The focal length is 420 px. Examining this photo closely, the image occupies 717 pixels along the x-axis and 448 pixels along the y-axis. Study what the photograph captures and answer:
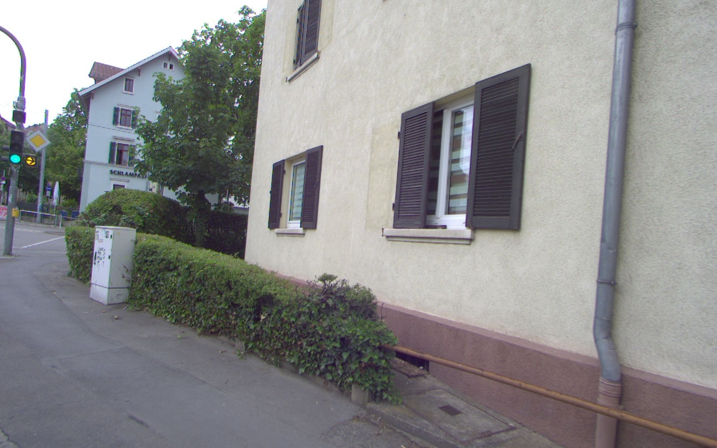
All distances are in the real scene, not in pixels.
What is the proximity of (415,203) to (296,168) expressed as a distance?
167 inches

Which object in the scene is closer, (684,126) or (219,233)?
(684,126)

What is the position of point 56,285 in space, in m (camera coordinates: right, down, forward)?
(-4.97, 0.98, 6.80)

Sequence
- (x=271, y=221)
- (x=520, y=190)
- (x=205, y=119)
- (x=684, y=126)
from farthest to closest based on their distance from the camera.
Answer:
(x=205, y=119)
(x=271, y=221)
(x=520, y=190)
(x=684, y=126)

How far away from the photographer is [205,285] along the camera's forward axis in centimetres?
469

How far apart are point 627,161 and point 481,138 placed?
1.33 metres

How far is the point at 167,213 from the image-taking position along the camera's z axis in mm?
10662

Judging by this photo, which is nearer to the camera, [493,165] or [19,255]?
[493,165]

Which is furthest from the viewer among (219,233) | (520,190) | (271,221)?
(219,233)

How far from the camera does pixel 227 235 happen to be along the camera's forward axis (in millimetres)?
12704

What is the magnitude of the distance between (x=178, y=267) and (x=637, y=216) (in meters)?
4.69

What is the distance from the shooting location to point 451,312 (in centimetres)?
401

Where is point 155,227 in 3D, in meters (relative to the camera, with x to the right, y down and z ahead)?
(-4.65, 0.07, 9.53)

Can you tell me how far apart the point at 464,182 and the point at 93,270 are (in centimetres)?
579

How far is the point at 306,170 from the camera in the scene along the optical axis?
782cm

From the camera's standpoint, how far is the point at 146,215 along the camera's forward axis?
8.98 meters

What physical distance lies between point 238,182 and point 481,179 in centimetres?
834

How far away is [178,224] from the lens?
11299 mm

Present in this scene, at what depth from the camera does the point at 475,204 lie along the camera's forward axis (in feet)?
12.7

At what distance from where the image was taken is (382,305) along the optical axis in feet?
14.3

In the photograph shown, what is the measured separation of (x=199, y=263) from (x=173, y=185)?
22.8 ft

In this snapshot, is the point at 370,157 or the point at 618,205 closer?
the point at 618,205

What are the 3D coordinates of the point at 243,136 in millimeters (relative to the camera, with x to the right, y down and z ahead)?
(-3879, -2826, 14175)
